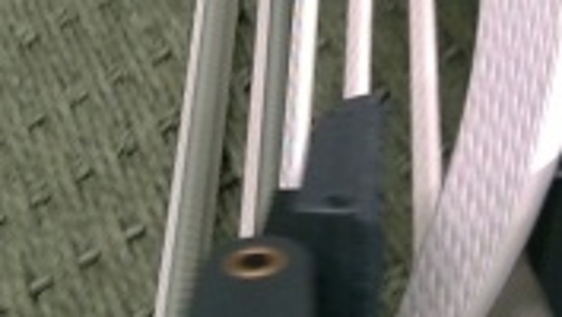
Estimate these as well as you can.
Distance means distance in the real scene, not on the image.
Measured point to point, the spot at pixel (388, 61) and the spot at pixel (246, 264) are 0.133 metres apart.
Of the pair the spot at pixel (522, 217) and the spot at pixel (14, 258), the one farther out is the spot at pixel (14, 258).
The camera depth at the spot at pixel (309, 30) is 0.196 metres.
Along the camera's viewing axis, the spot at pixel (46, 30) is 0.221 metres out.
